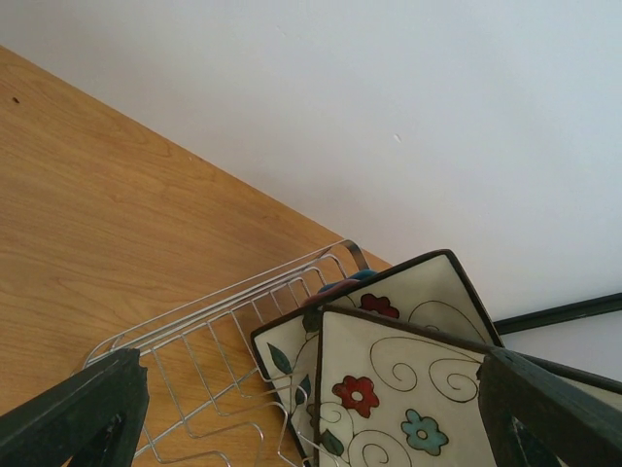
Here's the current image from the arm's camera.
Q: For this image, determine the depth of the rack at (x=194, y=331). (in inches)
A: 14.6
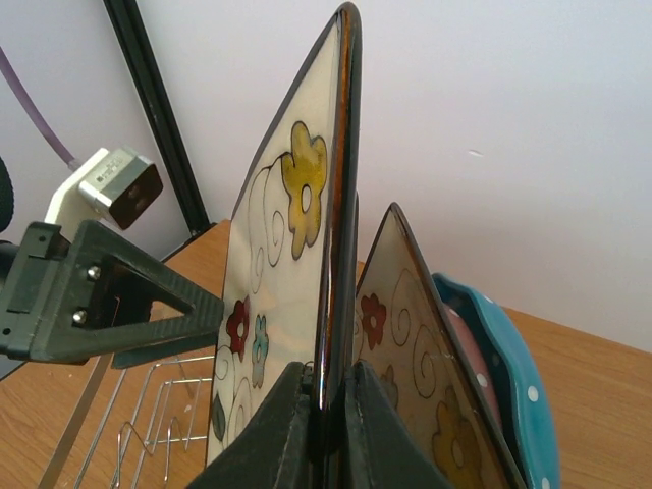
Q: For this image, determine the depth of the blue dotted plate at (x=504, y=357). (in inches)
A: 7.6
